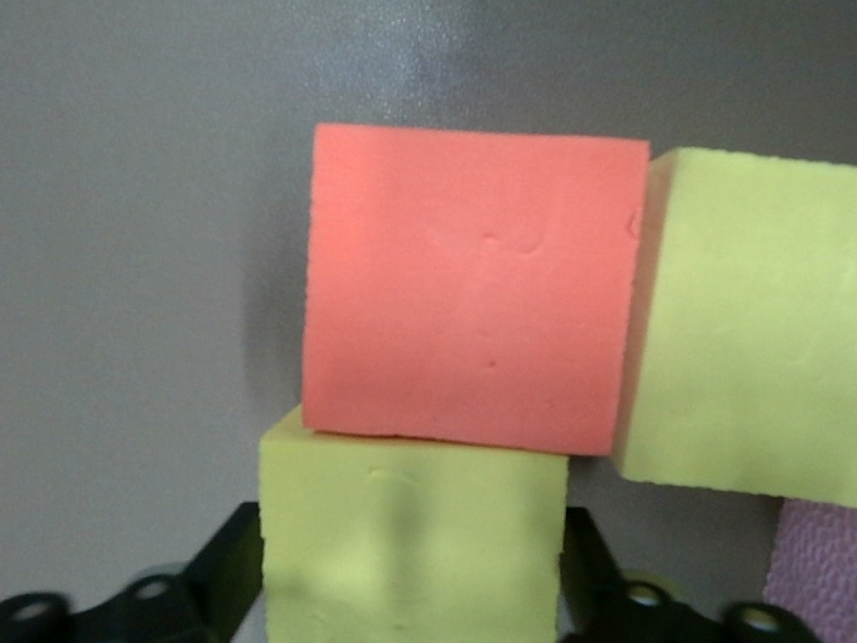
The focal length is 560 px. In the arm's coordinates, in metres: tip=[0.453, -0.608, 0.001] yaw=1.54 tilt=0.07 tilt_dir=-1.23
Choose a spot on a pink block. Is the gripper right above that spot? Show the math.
Pink block: pixel (840, 585)
Where the gripper would land: (415, 540)
Error right in the image: about 0.110 m
Error up in the image: about -0.002 m
Image right, in the arm's axes = (cos(yaw), sin(yaw)) = (cos(1.54), sin(1.54)) = (0.031, 1.000)
Image up, in the arm's axes = (-sin(yaw), cos(yaw)) = (-1.000, 0.031)
Move = error right * image right + error up * image up = 0.110 * (0.031, 1.000) + (-0.002) * (-1.000, 0.031) = (0.005, 0.110) m
Goal = tip + move = (0.453, -0.608) + (0.005, 0.110) = (0.458, -0.498) m
Length of the move = sqrt(0.005^2 + 0.110^2) = 0.110 m
Lined up (within 0.02 m)? 0.110 >= 0.02, so no
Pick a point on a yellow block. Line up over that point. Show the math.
Yellow block: pixel (410, 556)
Where the gripper would land: (415, 540)
Error right in the image: about 0.005 m
Error up in the image: about 0.020 m (measured parallel to the ground, though from here the point appears below the landing spot)
Image right, in the arm's axes = (cos(yaw), sin(yaw)) = (cos(1.54), sin(1.54)) = (0.031, 1.000)
Image up, in the arm's axes = (-sin(yaw), cos(yaw)) = (-1.000, 0.031)
Move = error right * image right + error up * image up = 0.005 * (0.031, 1.000) + 0.020 * (-1.000, 0.031) = (-0.020, 0.006) m
Goal = tip + move = (0.453, -0.608) + (-0.020, 0.006) = (0.433, -0.602) m
Length of the move = sqrt((-0.020)^2 + 0.006^2) = 0.021 m
Lined up before the move (within 0.02 m)? 0.021 >= 0.02, so no
